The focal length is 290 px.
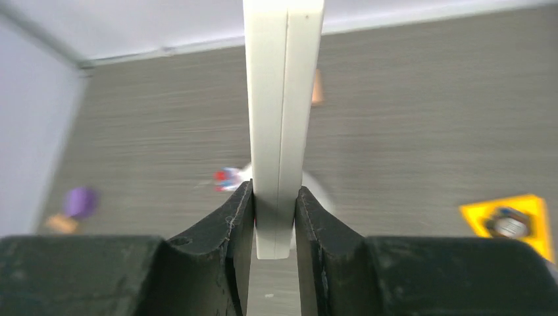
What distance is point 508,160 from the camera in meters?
0.42

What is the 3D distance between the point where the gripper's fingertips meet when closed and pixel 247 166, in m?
0.40

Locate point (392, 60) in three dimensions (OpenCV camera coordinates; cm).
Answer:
(21.1, -18.6, 53.3)

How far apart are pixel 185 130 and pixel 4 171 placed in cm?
44.3

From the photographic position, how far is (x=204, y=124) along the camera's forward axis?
606mm

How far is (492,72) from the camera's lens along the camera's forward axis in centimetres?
47.2

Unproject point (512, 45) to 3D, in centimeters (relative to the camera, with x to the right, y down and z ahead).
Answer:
(39.4, -19.3, 47.8)

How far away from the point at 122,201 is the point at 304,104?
24.61 inches

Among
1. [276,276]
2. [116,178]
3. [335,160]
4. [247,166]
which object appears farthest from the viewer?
[116,178]

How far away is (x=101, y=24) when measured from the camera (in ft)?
2.25

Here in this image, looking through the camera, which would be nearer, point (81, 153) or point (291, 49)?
point (291, 49)

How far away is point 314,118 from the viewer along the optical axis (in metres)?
0.54

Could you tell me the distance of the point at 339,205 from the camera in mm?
473

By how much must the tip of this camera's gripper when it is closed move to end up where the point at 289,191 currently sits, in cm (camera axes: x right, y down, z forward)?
(0.7, -0.3, -2.7)

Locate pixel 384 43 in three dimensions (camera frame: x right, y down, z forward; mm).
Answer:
(202, -225, 550)

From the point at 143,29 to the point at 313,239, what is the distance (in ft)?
2.56

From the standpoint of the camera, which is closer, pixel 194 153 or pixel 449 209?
pixel 449 209

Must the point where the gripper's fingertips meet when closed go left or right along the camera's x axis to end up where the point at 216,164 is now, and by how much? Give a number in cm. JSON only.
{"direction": "left", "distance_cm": 12.5}

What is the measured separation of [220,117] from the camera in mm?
602

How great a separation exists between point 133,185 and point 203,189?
17.3 centimetres

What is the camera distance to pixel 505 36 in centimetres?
48.7

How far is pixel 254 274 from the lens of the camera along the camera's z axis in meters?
0.47

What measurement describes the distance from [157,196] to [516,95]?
0.67m

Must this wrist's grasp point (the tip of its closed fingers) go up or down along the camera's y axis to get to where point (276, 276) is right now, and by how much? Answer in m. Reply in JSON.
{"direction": "down", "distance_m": 0.175}

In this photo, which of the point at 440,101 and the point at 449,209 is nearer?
the point at 449,209

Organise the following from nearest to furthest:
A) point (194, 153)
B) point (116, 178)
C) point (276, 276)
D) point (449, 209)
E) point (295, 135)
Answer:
point (295, 135) < point (449, 209) < point (276, 276) < point (194, 153) < point (116, 178)

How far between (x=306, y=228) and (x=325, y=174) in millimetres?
411
